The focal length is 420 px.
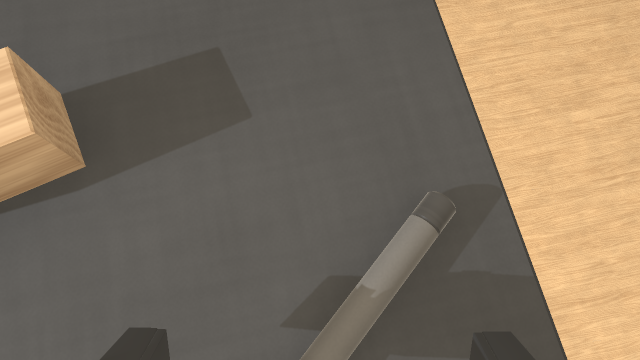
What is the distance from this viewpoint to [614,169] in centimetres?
116.6

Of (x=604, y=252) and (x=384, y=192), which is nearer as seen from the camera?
(x=384, y=192)

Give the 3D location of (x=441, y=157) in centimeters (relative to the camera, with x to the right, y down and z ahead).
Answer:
(4.3, -0.8, 14.8)

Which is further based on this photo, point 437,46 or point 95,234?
point 437,46

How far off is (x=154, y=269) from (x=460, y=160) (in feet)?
0.356

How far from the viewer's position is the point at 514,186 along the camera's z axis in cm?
114.4

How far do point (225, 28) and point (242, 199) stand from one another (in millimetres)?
69

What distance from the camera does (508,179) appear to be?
3.772 ft

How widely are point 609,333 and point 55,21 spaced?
126.8 cm

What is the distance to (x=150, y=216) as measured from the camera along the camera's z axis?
0.139 meters

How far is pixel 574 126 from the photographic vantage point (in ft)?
3.947

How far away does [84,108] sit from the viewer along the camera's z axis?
0.151 m

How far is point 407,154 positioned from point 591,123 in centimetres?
130.4

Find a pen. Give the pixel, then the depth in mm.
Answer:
(382, 280), 124 mm

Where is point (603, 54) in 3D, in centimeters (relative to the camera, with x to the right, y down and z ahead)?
(85.8, -38.0, 127.9)

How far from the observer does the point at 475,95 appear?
4.023ft

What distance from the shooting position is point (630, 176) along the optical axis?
1.160 meters
